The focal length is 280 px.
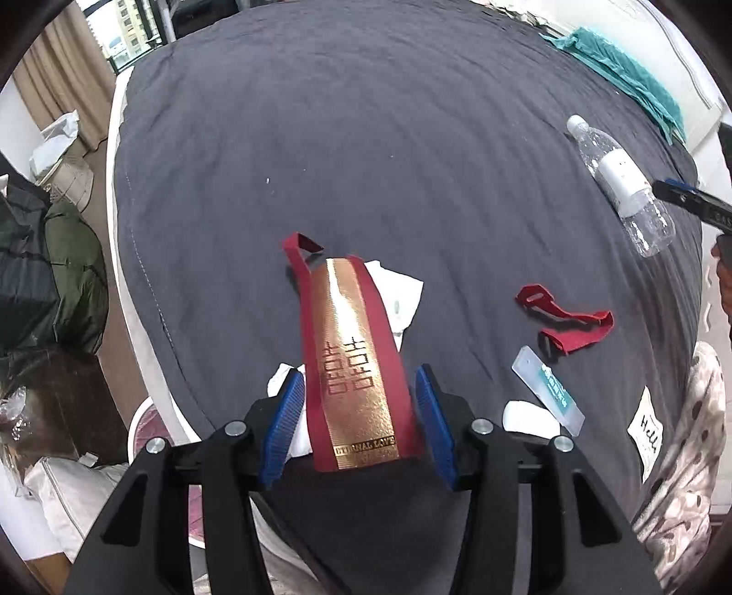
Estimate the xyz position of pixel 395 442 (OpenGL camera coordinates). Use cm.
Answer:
(1.3, -5.5, -10.6)

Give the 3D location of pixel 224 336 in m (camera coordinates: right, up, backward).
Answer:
(-0.074, -0.016, -0.138)

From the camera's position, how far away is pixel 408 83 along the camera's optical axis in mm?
258

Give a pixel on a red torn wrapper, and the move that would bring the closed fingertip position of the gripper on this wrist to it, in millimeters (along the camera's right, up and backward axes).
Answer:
(587,335), offset (168, 14, -30)

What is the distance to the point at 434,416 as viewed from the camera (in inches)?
3.48

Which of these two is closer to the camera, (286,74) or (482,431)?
(482,431)

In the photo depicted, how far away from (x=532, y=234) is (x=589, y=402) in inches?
5.45

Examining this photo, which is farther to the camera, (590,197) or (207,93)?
(207,93)

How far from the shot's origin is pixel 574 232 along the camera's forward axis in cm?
19.6

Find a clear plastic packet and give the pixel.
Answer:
(549, 389)

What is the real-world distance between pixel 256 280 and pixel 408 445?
0.12m

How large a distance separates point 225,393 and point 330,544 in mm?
95

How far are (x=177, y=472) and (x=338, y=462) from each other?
6.5cm

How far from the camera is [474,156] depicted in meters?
0.21

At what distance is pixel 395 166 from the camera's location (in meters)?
0.20

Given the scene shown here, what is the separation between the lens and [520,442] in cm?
7.1

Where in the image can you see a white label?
[645, 430]

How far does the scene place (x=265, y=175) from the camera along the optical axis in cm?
19.2

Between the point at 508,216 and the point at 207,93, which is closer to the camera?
the point at 508,216

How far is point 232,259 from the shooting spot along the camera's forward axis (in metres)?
0.16

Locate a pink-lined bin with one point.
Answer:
[146,425]
